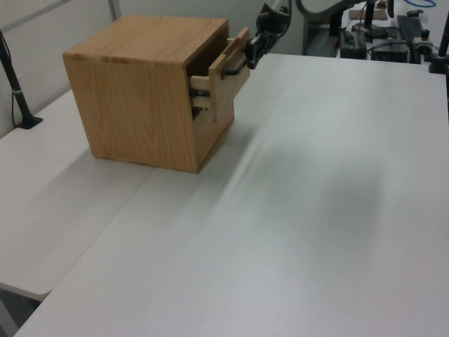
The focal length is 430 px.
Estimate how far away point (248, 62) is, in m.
1.16
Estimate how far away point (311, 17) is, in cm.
92.6
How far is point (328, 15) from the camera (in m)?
0.91
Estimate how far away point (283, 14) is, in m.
1.03
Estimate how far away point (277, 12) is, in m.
1.04
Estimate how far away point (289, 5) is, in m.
1.01
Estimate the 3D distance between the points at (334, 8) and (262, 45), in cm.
25.5
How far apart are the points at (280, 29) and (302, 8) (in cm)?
15.3
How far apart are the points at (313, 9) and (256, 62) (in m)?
0.29
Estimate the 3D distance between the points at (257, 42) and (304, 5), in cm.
21.8
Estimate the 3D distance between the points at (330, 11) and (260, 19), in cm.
21.9
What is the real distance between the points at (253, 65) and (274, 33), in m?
0.12
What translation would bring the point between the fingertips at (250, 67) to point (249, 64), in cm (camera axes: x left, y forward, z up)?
0.3, -2.0, 0.3
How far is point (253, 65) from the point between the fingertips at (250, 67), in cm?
2.1
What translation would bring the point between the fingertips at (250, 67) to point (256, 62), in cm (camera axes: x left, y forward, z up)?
-1.7, -1.1, 0.9
